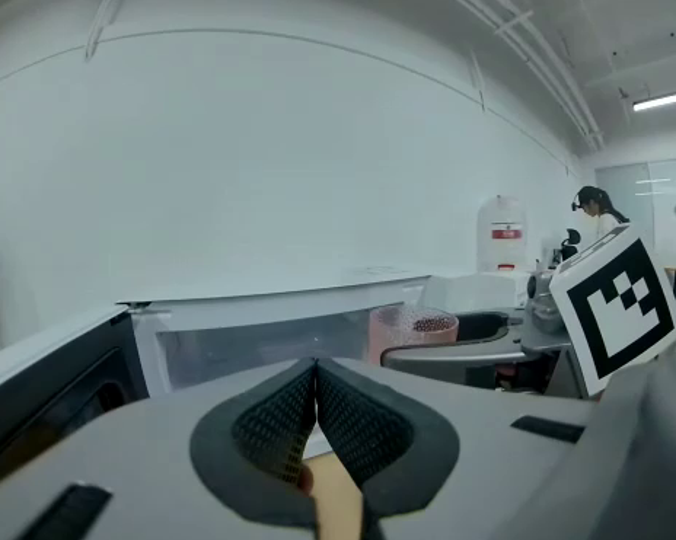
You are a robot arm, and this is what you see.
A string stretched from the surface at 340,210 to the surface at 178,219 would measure 66.8 cm.
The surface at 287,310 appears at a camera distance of 20.1 cm.
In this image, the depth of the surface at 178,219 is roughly 68.7 cm.
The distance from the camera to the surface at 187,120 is 63.9 cm.
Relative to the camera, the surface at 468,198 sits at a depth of 130.0 cm.
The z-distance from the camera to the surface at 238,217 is 78.0 cm.
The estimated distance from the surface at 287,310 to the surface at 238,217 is 71.3 cm.
